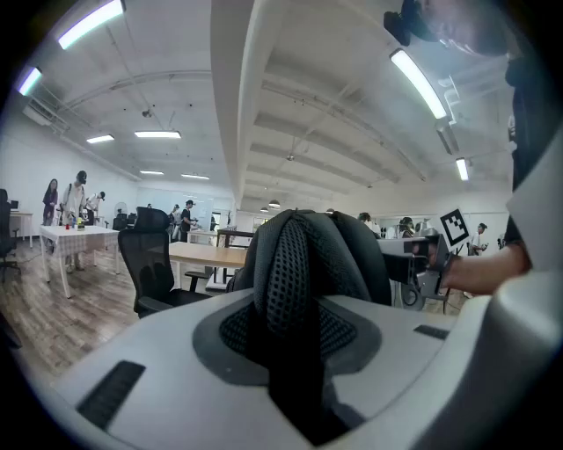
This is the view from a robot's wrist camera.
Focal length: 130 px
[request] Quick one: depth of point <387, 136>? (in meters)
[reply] 2.28
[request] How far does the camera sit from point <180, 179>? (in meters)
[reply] 5.30
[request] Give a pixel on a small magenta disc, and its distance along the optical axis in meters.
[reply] no small magenta disc in view
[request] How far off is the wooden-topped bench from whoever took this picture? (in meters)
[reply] 1.35
